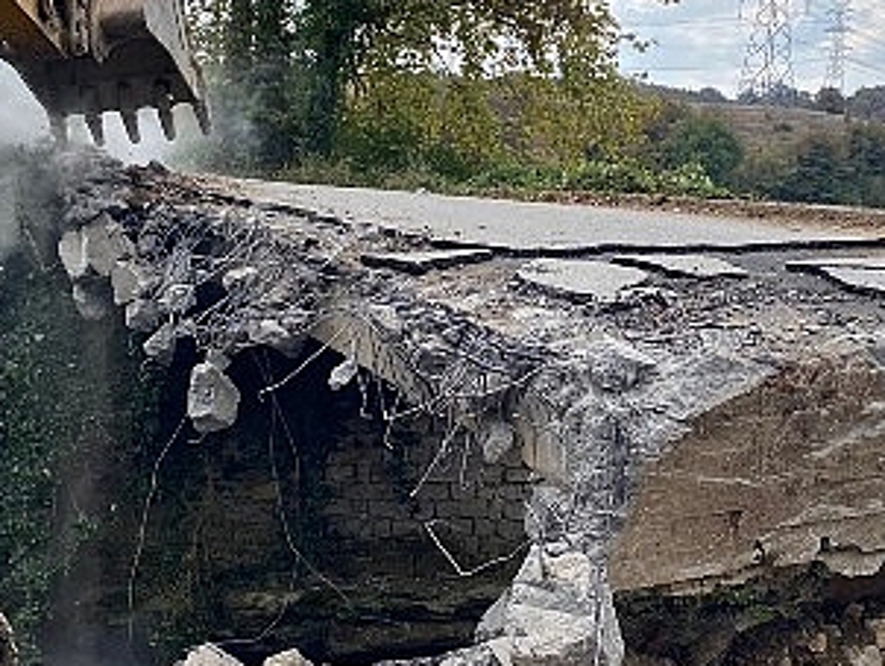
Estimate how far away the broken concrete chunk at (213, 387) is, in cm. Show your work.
Edges: (213, 350), (213, 434)
Real size ≈ 40.3 cm
Size in the image = 434 - 350 = 84 px
Focal length ≈ 1500 px
Distance = focal length · real size / size in the image = 1500 · 40.3 / 84 = 719.6 cm
